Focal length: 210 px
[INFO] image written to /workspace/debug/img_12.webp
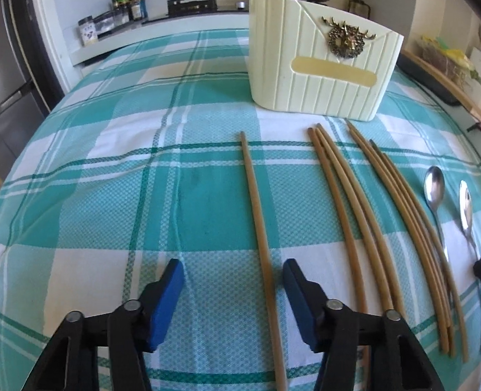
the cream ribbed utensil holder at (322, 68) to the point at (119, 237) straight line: 22.3 centimeters
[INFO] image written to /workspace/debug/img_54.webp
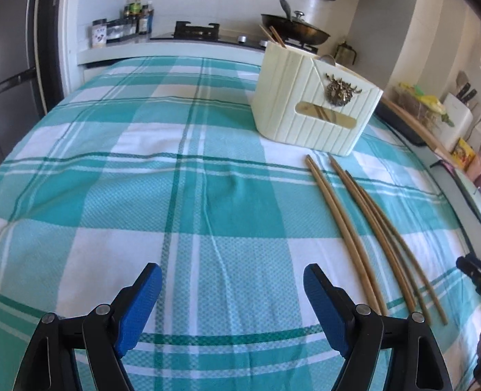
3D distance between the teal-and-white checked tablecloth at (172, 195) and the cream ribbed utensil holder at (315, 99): 19.7 centimeters
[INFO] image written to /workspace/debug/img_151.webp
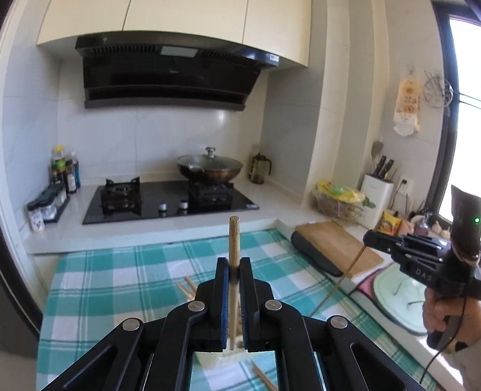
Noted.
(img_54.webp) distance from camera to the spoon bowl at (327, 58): 27.7 centimeters
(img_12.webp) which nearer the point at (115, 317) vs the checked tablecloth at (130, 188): the point at (115, 317)
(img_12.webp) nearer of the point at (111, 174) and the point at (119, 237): the point at (119, 237)
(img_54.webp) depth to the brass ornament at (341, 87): 21.1 centimeters
